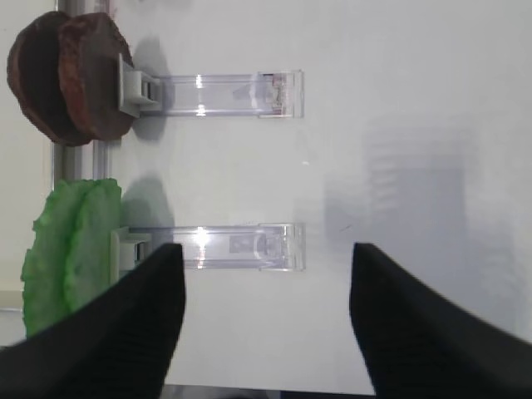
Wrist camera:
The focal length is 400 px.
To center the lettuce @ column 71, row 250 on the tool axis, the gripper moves 11.6 centimeters left and 5.7 centimeters down.
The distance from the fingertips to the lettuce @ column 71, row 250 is 16.9 centimeters.
